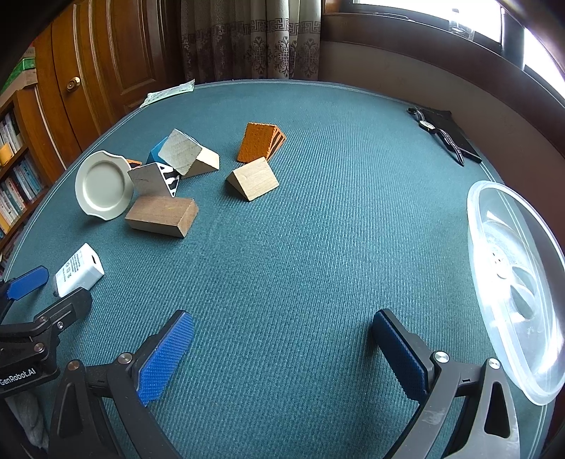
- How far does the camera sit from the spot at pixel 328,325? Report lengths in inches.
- Maybe 4.3 inches.
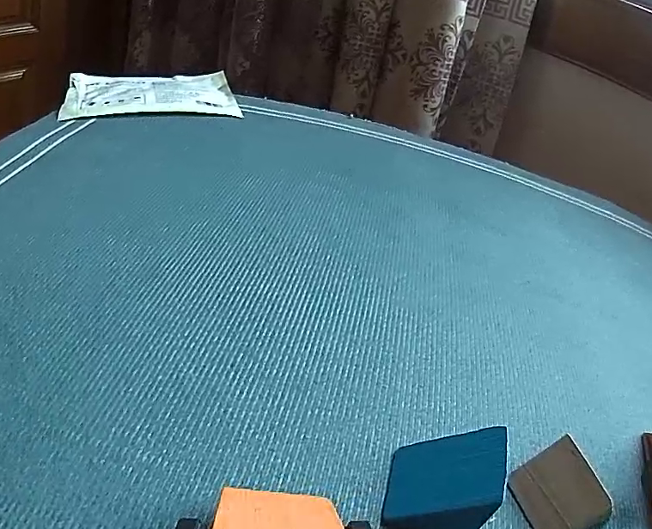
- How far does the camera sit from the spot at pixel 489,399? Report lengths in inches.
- Maybe 7.7 inches.
